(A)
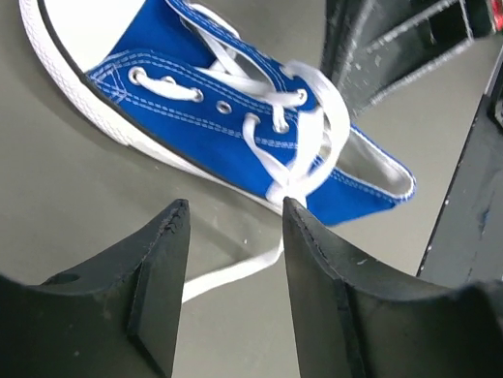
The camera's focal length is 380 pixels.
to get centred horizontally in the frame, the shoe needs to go right.
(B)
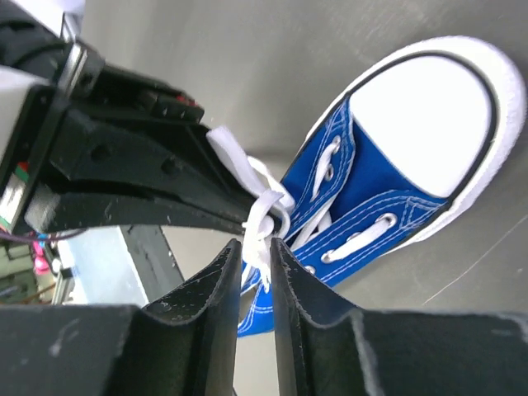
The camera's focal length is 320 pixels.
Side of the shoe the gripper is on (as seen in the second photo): left
